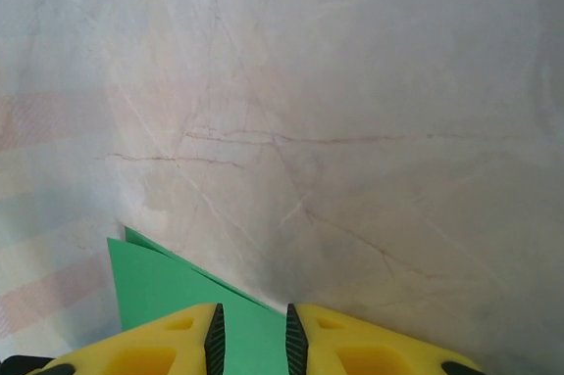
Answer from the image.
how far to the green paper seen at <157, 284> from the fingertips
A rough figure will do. about 2 in
